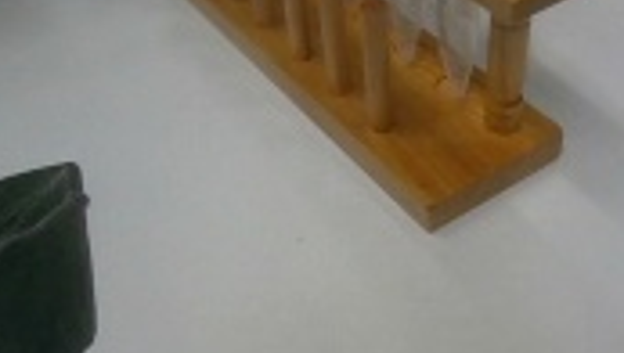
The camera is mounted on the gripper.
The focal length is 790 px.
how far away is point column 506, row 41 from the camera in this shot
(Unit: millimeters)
268 millimeters
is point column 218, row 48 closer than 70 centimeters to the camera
yep
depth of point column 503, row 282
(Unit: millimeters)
265 millimeters
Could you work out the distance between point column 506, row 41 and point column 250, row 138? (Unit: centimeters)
12 centimeters
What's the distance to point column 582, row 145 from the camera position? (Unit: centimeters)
31 centimeters
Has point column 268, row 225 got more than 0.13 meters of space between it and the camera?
yep
